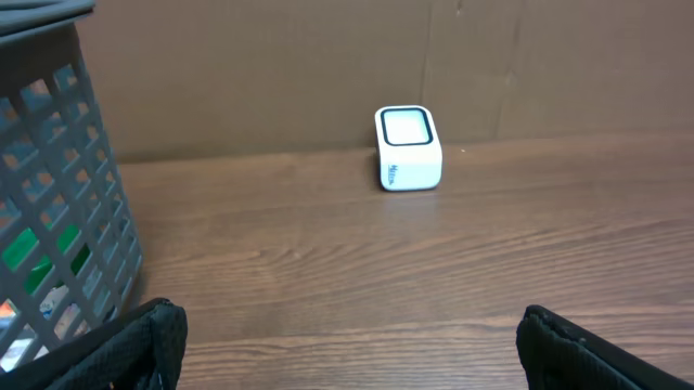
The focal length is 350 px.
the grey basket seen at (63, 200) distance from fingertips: 10 inches
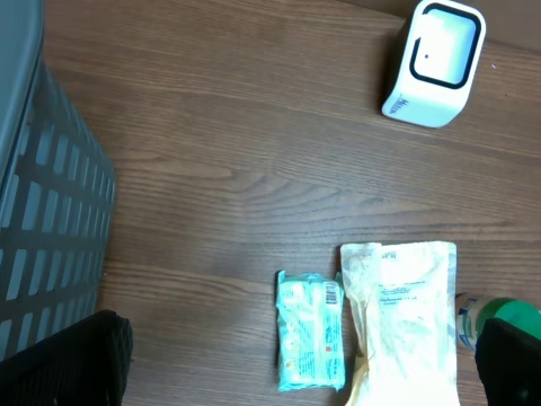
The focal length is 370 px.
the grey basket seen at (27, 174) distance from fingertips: 7 inches
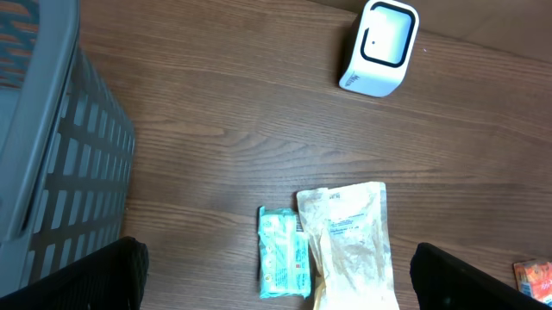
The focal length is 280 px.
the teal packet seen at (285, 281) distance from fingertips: 13 inches
